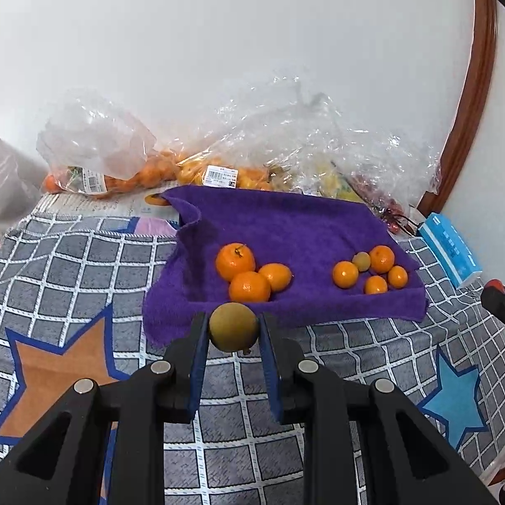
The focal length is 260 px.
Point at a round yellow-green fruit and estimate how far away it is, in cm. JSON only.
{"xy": [235, 327], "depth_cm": 10.8}
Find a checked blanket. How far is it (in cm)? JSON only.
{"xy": [71, 265], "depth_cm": 25.5}
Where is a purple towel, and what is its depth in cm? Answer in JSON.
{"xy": [278, 227], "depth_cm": 37.5}
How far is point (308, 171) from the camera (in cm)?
42.3
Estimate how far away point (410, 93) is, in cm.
40.1
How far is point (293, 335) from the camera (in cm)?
24.4
